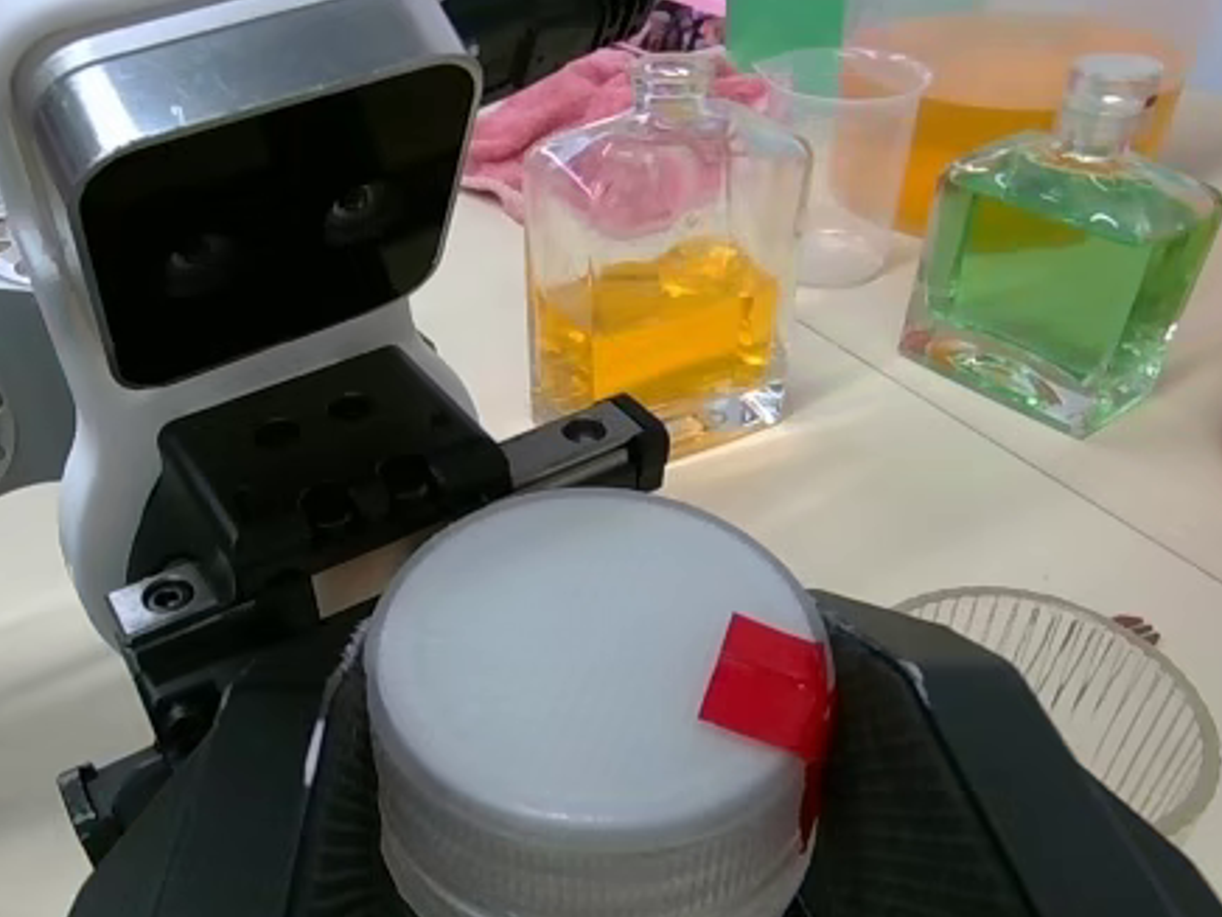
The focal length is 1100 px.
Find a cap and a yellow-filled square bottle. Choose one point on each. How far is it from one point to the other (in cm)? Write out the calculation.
Cap: pixel (595, 845), depth ≈ 7.7 cm
Yellow-filled square bottle: pixel (662, 203), depth ≈ 37.9 cm
Gap across the image ≈ 15.2 cm
Depth gap = 37.9 − 7.7 = 30.2 cm
Straight-line distance = √(gap across the image² + depth gap²) = √(15.2² + 30.2²) = 33.8 cm
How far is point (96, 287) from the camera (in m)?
0.106
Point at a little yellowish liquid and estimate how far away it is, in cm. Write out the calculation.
Location: (676, 329)
Edges: (535, 342), (778, 335)
Apparent size = √((778 − 535)² + (342 − 335)²) = 243 px
Real size ≈ 9.3 cm
Depth = focal length × real size / apparent size = 1100 × 9.3 / 243 = 42.1 cm
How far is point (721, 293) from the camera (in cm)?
39.5
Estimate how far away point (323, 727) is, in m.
0.076
